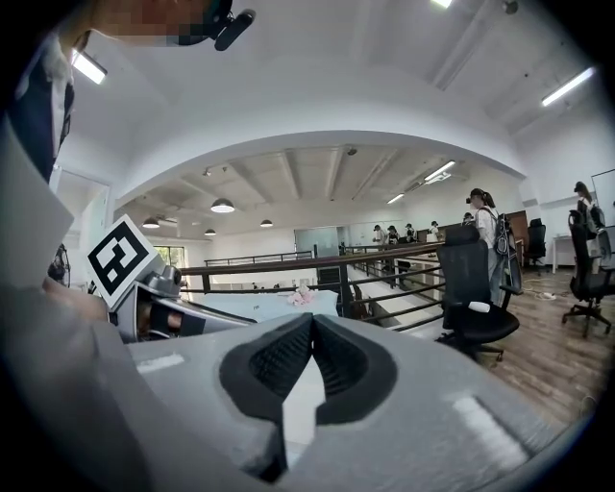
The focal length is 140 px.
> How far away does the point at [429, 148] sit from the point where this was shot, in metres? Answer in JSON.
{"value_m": 1.36}
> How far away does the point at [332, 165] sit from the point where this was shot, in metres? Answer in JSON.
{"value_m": 4.33}
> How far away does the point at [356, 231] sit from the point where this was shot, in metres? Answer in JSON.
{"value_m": 6.45}
